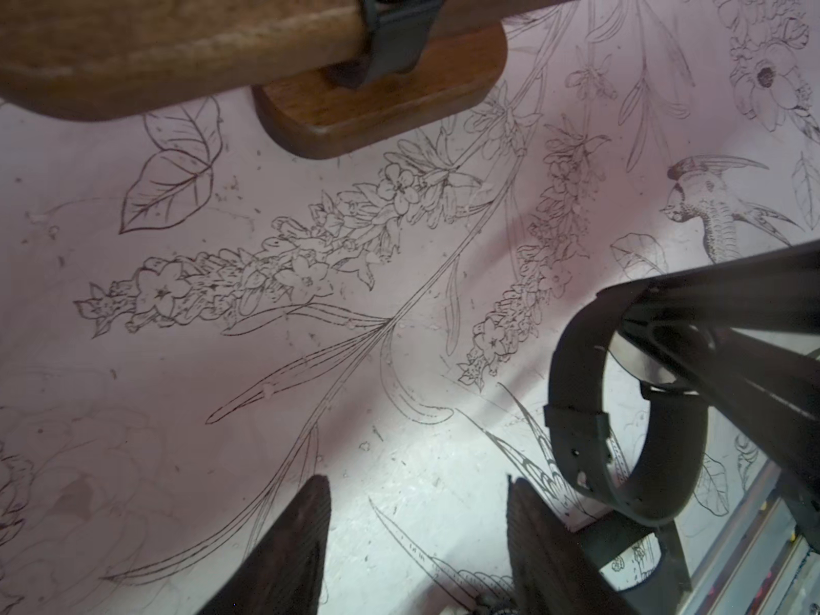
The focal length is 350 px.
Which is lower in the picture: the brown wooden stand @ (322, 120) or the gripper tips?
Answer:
The gripper tips are lower in the picture.
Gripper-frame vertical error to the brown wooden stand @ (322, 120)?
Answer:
The TCP, moving up or down in the end effector's frame to center on the brown wooden stand @ (322, 120), needs to go 8.6 centimeters up.
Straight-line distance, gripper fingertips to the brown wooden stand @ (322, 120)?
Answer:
The brown wooden stand @ (322, 120) is 13.5 centimeters away.
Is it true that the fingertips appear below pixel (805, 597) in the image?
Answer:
No.
